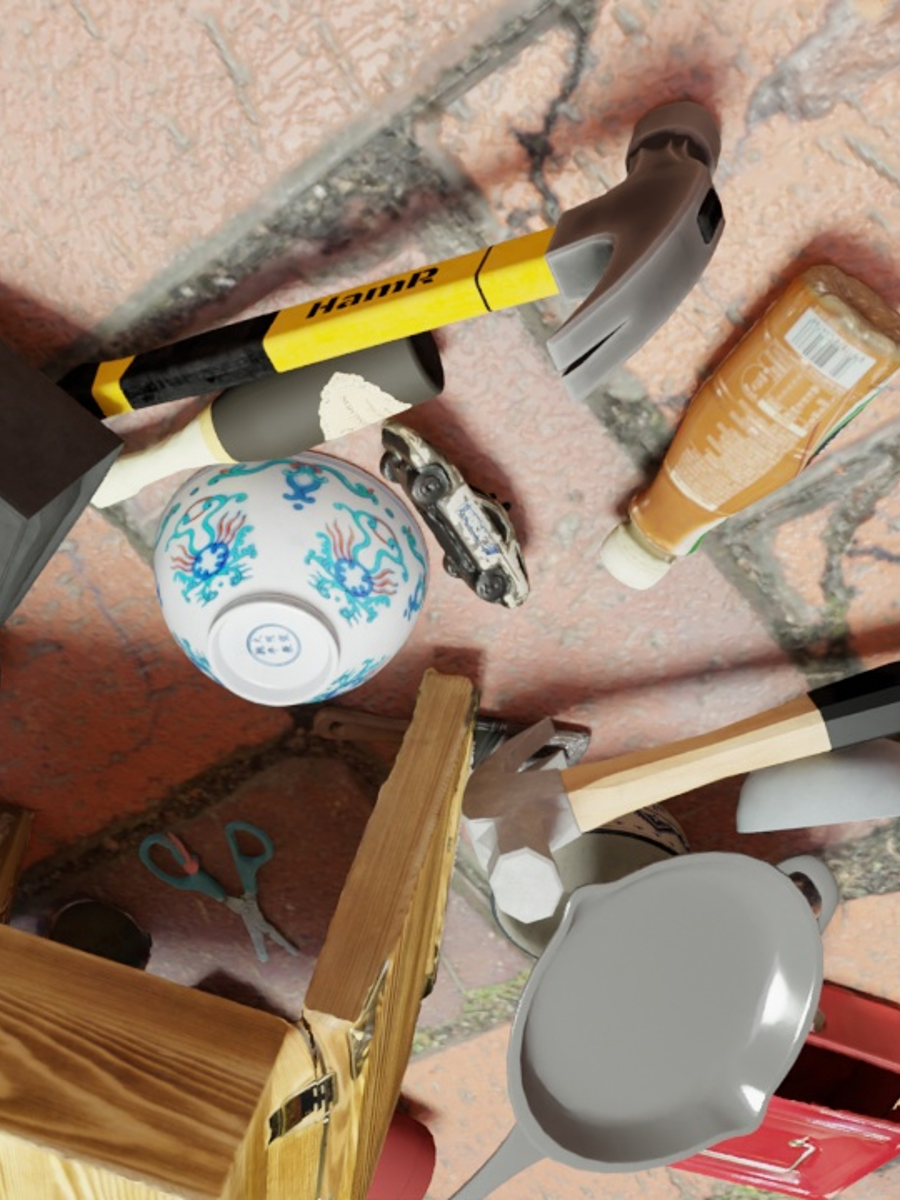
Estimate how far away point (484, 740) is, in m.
0.842
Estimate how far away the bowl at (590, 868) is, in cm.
86.1
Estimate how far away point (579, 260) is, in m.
0.630
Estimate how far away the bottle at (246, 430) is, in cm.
72.1
